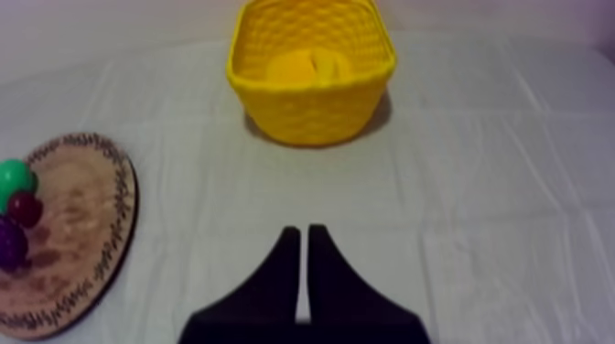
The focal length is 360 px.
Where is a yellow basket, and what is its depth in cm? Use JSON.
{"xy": [311, 119], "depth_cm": 36.9}
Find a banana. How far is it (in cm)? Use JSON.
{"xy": [329, 69], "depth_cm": 49.8}
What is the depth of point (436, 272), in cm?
32.7
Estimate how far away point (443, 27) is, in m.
0.567
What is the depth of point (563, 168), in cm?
39.5
